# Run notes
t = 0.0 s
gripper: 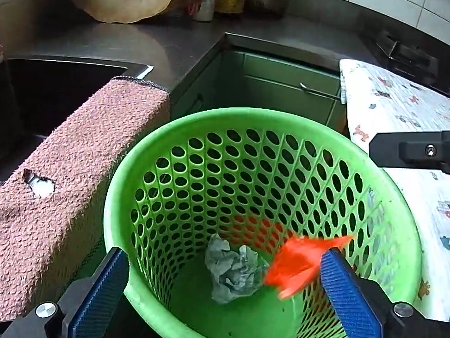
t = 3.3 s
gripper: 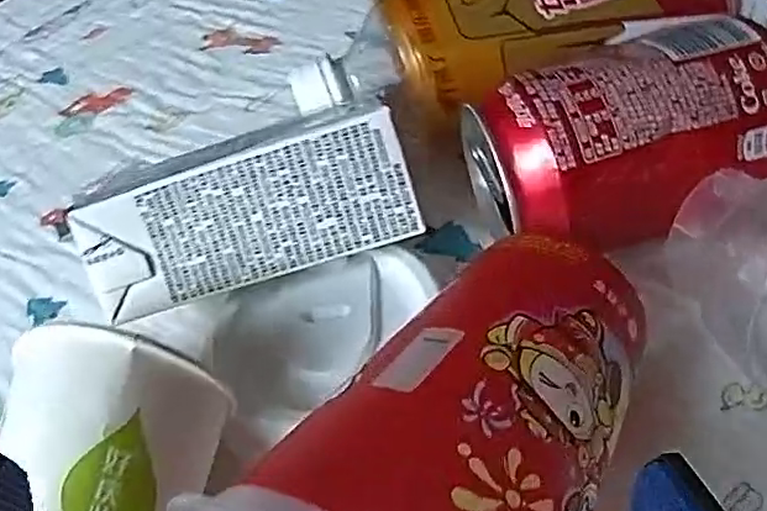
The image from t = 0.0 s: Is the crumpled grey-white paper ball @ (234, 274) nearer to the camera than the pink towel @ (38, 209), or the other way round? pink towel
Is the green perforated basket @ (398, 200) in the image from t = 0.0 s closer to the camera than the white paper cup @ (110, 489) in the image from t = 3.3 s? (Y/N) N
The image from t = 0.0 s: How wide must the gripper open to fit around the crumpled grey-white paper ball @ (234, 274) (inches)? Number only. 3.5
